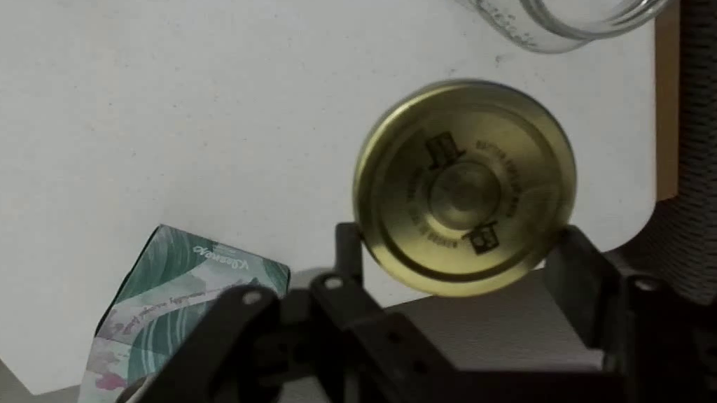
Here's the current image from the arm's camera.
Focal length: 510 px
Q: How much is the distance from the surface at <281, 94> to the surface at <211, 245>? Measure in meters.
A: Just about 0.142 m.
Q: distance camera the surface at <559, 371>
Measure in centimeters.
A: About 9.6 cm.
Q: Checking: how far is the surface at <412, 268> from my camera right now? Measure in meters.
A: Estimated at 0.162 m.
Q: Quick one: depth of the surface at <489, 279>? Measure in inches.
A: It's 6.4 in away.
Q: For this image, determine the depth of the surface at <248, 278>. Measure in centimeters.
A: 40.7 cm, roughly.
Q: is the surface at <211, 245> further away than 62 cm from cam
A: no
